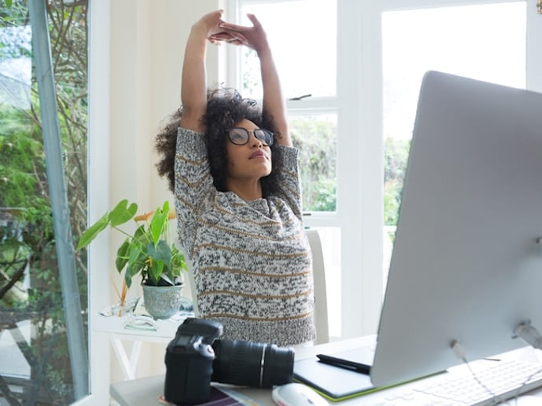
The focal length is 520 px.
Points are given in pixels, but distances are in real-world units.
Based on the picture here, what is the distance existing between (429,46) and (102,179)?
1.55 meters

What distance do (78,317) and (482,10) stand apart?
2157mm

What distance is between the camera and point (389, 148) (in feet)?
7.72

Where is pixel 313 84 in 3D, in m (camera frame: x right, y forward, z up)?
(0.20, 2.42, 0.55)

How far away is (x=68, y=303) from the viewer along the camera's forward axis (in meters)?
2.13

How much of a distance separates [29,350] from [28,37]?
115 cm

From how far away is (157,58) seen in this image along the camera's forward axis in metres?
2.39

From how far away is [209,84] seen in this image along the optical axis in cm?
234

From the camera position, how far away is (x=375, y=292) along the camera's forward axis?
7.66ft

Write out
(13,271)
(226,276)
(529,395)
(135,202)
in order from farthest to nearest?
(135,202) > (13,271) > (226,276) > (529,395)

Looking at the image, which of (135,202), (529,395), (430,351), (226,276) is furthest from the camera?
(135,202)

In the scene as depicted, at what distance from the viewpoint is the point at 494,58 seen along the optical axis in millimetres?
2240

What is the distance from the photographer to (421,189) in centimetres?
56

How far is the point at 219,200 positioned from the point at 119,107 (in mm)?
1087

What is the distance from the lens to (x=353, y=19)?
2345 millimetres

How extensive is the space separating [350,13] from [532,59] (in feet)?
2.65

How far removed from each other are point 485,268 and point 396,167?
1.75m

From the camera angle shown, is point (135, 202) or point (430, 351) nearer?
point (430, 351)

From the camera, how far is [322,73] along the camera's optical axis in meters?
2.41

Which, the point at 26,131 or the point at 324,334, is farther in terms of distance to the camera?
the point at 26,131

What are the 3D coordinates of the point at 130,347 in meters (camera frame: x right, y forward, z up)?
(-0.63, 2.36, -0.65)

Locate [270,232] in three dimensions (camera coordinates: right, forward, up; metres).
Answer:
(0.00, 1.44, -0.08)

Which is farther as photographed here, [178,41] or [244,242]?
[178,41]
